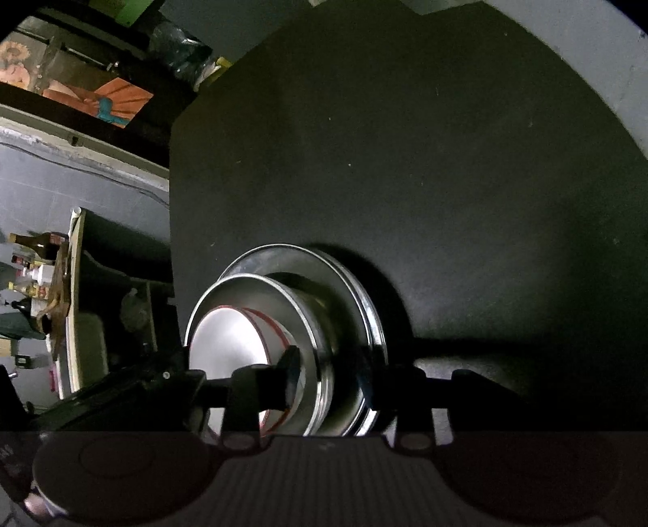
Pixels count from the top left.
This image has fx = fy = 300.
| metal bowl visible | yes |
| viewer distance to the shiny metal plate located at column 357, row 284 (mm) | 170 |
